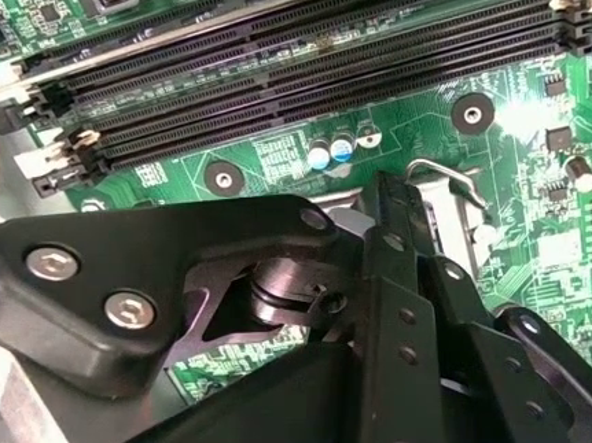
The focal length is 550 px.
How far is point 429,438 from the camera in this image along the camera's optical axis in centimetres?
6.7

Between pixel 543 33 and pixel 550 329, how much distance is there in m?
0.07

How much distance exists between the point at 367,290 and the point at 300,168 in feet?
0.24

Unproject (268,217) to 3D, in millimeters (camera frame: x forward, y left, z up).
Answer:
(109, 5, 1)

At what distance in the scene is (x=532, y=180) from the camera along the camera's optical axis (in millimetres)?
157

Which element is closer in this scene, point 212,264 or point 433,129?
point 212,264

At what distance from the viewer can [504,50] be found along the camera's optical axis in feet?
0.44

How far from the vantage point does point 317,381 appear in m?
0.08

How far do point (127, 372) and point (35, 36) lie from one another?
0.12 meters

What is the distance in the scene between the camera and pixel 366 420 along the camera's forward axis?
0.07 metres

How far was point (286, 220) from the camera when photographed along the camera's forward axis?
11.0 cm

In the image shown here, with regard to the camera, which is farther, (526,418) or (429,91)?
(429,91)

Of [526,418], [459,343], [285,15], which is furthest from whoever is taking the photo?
[285,15]

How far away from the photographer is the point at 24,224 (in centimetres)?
7.9

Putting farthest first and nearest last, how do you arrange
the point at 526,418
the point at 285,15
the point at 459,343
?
the point at 285,15
the point at 459,343
the point at 526,418

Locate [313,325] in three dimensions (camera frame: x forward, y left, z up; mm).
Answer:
(115, -4, -22)

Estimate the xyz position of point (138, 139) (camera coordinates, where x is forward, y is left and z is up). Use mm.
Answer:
(160, 44, 23)

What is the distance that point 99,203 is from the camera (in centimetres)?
17.7

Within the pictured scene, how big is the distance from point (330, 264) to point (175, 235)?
3.4 centimetres

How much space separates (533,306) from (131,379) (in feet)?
0.49

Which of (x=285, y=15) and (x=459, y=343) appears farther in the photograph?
(x=285, y=15)

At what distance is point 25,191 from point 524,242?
6.43 inches

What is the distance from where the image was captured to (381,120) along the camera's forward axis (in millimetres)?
154
